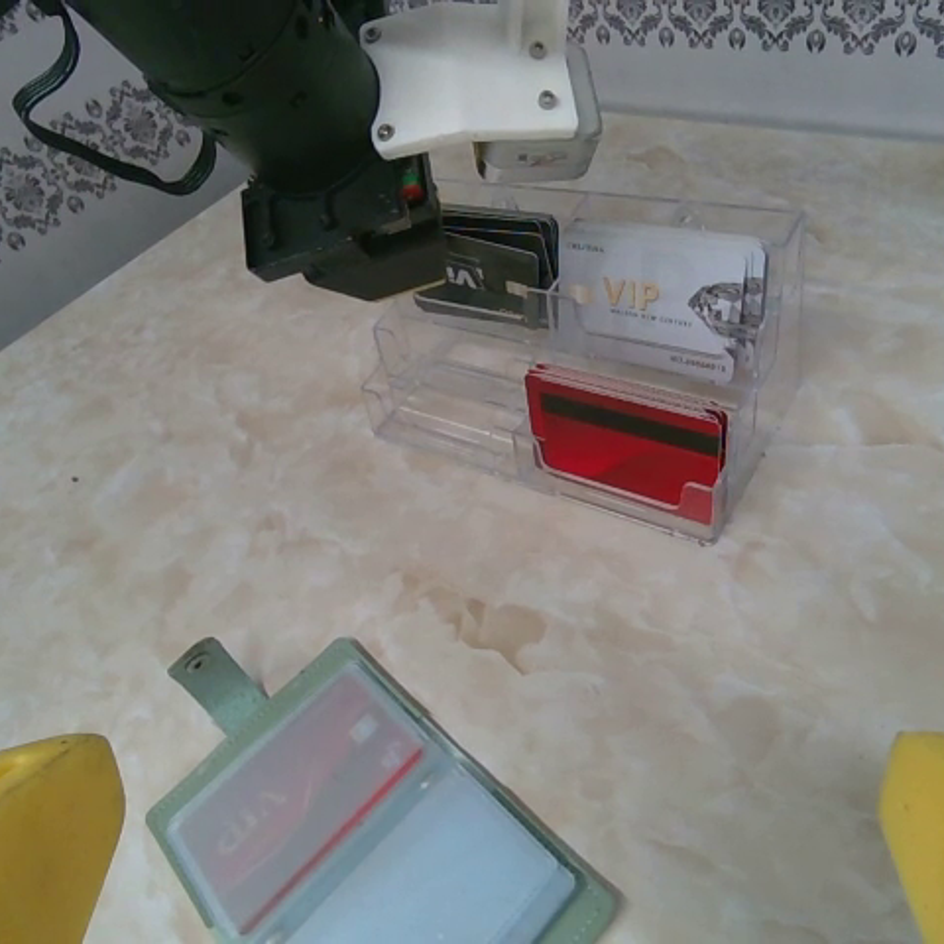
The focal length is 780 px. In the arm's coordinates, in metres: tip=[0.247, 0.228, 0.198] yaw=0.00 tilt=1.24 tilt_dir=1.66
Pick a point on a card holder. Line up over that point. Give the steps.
Card holder: pixel (384, 826)
Going straight down, the gripper lands: below the image
Offset right in the image ≈ -0.087 m
Offset up in the image ≈ 0.065 m
Image right, in the arm's axes = (cos(yaw), sin(yaw)) = (cos(0.00), sin(0.00)) = (1.000, 0.000)
Image up, in the arm's axes = (-sin(yaw), cos(yaw)) = (0.000, 1.000)
Move = offset right × image right + offset up × image up = -0.087 × (1.000, 0.000) + 0.065 × (0.000, 1.000) = (-0.087, 0.065) m
Target = tip + move = (0.247, 0.228) + (-0.087, 0.065) = (0.160, 0.293) m
Length of the move = √((-0.087)² + 0.065²) = 0.109 m
Lined up before moving (within 0.02 m)? 0.109 ≥ 0.02, so no
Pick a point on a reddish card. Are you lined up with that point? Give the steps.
Reddish card: pixel (292, 797)
Going straight down, the gripper lands: below the image
Offset right in the image ≈ -0.125 m
Offset up in the image ≈ 0.079 m
Image right, in the arm's axes = (cos(yaw), sin(yaw)) = (cos(0.00), sin(0.00)) = (1.000, 0.000)
Image up, in the arm's axes = (-sin(yaw), cos(yaw)) = (0.000, 1.000)
Move = offset right × image right + offset up × image up = -0.125 × (1.000, 0.000) + 0.079 × (0.000, 1.000) = (-0.125, 0.079) m
Target = tip + move = (0.247, 0.228) + (-0.125, 0.079) = (0.122, 0.307) m
Length of the move = √((-0.125)² + 0.079²) = 0.148 m
Lined up (within 0.02 m)? 0.148 ≥ 0.02, so no
